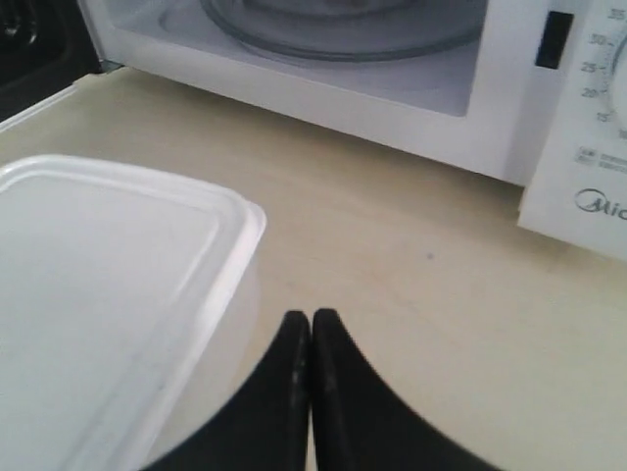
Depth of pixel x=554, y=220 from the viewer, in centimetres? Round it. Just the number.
23
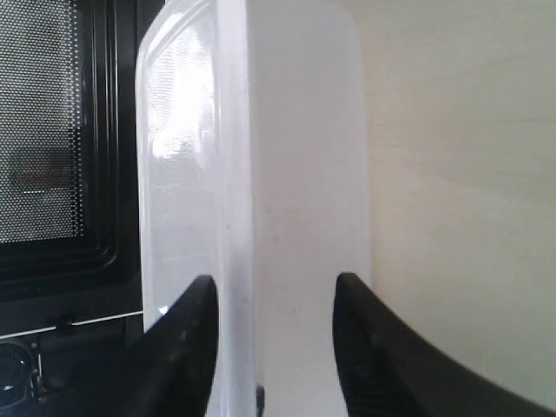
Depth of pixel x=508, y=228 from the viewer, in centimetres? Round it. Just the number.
12
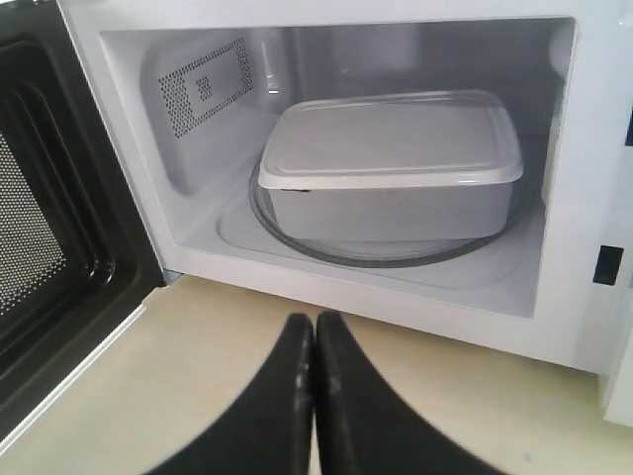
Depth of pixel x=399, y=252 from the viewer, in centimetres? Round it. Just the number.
36
